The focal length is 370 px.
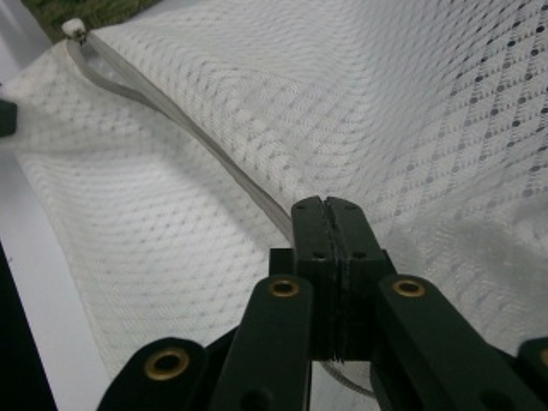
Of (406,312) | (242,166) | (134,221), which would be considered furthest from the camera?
(134,221)

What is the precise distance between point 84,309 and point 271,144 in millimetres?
107

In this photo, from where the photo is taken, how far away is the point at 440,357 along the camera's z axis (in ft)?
0.169

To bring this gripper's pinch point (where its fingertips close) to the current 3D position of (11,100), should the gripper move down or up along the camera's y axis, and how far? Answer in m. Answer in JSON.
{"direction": "up", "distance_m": 0.058}

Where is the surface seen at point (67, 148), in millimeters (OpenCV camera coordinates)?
(-107, -30, 197)

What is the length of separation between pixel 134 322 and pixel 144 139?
3.49 inches

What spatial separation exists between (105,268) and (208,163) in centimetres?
6.6

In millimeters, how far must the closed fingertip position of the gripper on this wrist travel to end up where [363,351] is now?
42

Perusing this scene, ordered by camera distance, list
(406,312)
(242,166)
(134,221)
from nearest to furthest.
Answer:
(406,312), (242,166), (134,221)

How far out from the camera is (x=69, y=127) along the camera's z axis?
194mm

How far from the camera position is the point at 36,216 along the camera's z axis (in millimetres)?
199

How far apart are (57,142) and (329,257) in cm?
17.6

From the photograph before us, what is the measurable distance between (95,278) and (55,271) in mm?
25

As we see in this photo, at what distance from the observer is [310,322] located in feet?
0.202

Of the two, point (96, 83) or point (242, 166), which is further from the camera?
point (96, 83)

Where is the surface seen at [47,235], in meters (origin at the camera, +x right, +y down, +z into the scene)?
(-0.114, 0.015, 0.191)

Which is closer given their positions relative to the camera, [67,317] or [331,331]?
[331,331]

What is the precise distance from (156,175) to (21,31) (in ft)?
0.683

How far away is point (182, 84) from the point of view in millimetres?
162

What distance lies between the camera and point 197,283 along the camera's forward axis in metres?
0.160

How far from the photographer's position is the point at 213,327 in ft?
0.462

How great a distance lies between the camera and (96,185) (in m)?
0.190

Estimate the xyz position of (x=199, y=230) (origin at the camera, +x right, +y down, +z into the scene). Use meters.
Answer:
(-0.034, 0.011, 0.171)

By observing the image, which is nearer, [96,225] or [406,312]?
[406,312]

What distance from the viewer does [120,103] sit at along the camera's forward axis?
7.55 inches

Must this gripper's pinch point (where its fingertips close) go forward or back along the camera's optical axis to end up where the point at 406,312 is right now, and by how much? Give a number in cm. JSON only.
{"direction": "back", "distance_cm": 4.9}

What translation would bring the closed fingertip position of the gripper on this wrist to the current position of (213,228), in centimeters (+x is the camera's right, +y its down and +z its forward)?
(-4.1, 0.4, 5.8)
